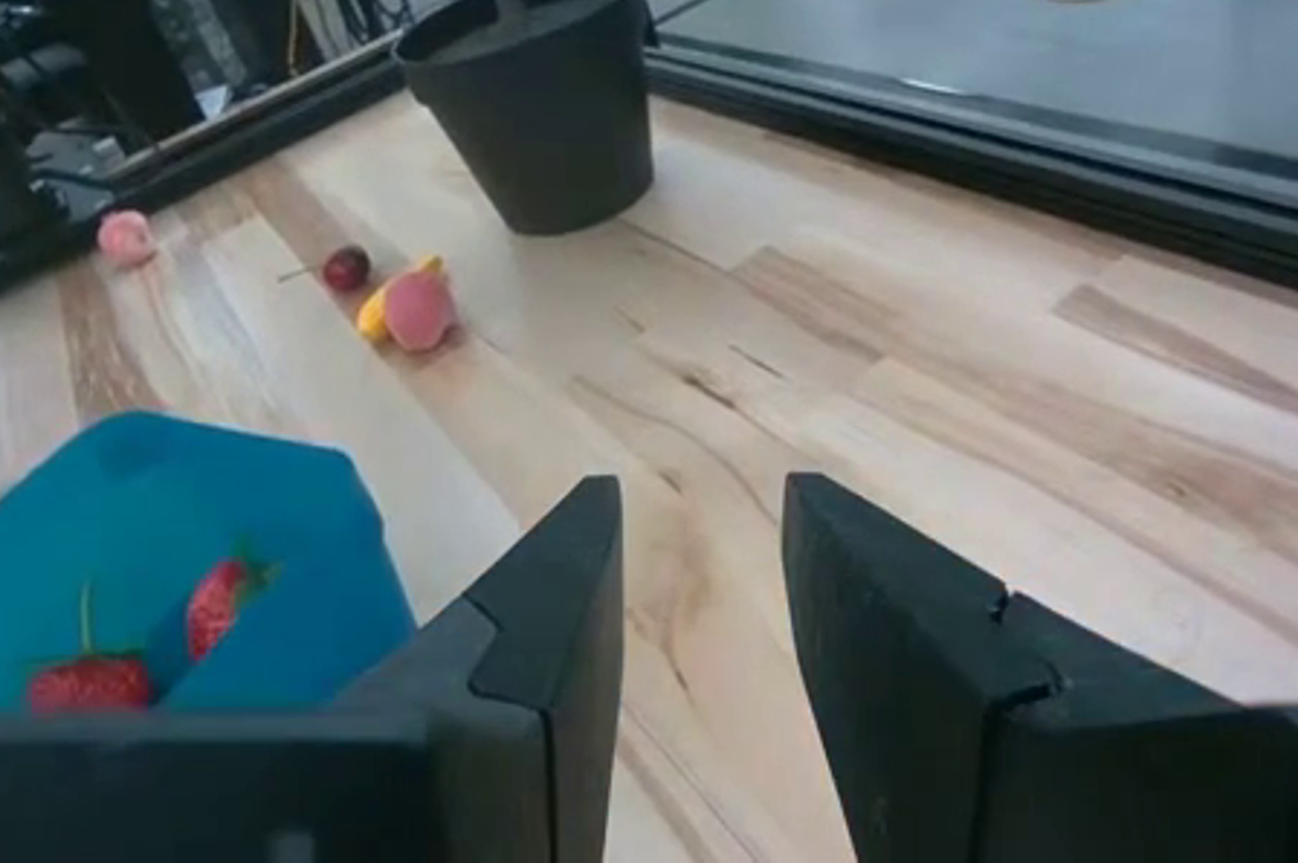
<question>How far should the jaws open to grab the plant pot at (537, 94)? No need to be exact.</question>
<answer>9 centimeters</answer>
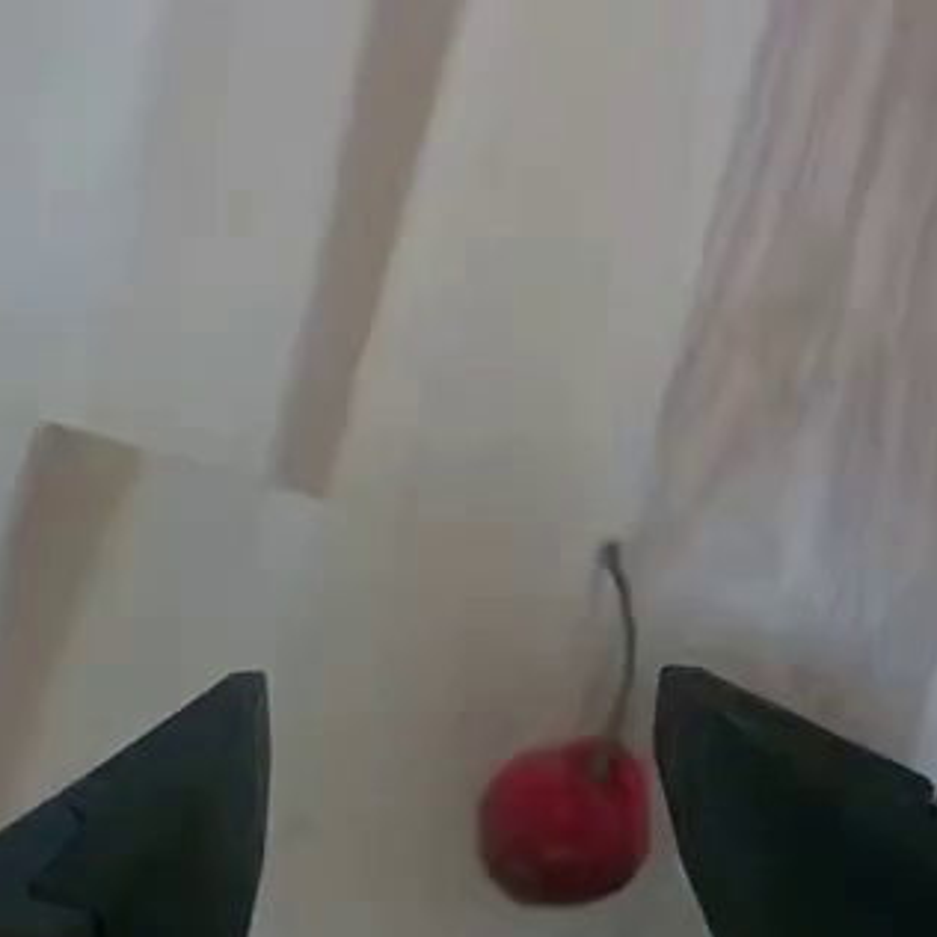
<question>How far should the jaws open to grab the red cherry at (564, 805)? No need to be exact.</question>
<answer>2 centimeters</answer>
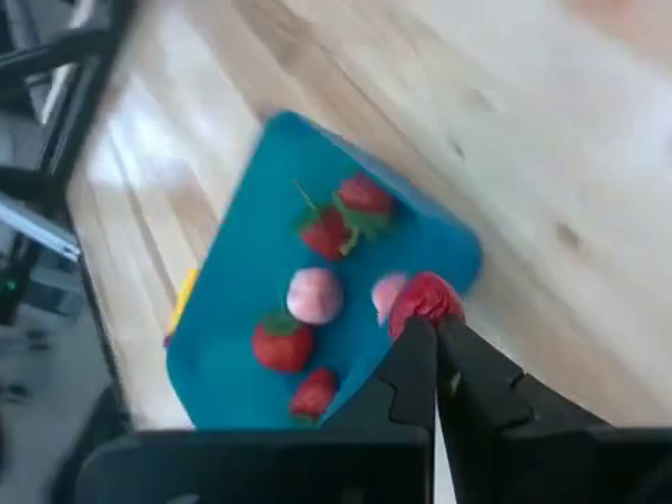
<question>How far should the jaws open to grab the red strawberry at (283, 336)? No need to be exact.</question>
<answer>4 centimeters</answer>
